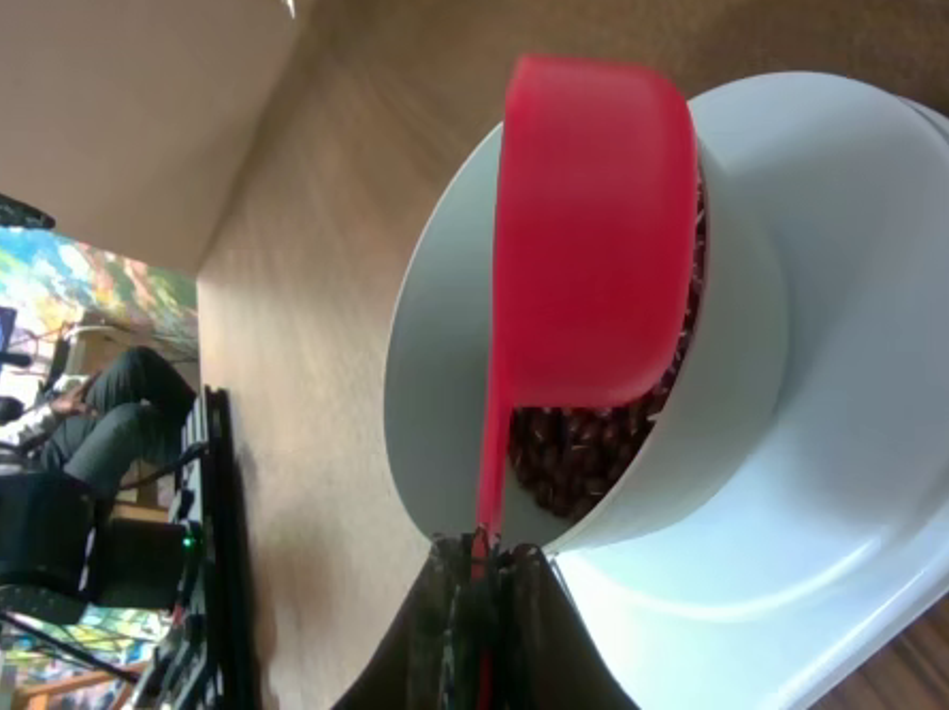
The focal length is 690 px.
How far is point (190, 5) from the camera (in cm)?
81.5
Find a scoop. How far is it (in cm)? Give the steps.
Pixel: (593, 259)
Endpoints: (494, 297), (683, 310)
Apparent size = √((683 - 494)² + (310 - 297)²) = 189 px
True size ≈ 2.8 cm
Depth = focal length × true size / apparent size = 690 × 2.8 / 189 = 10.2 cm
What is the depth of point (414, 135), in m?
0.478
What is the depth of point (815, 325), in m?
0.153
